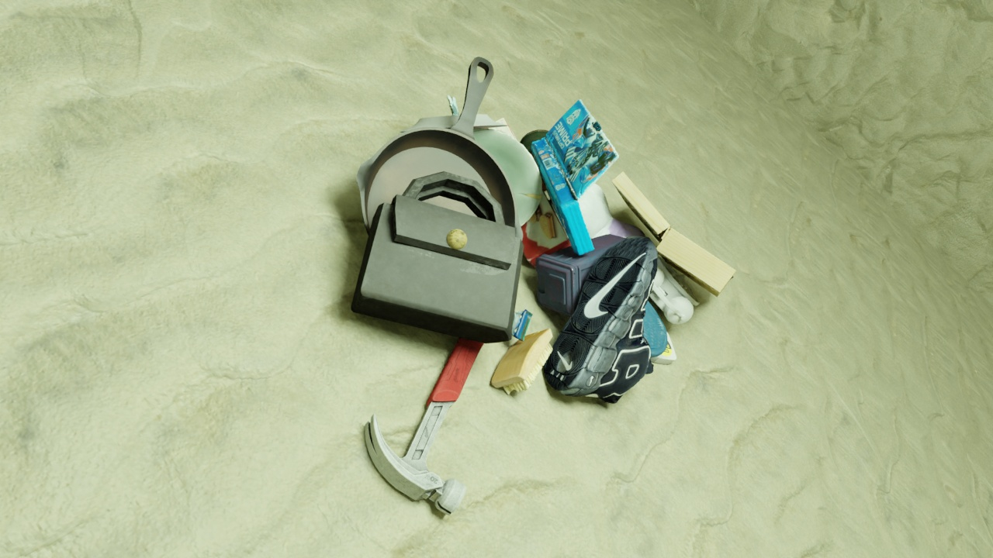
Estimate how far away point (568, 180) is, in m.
1.05
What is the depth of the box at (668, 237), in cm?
126.5
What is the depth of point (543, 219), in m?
1.15
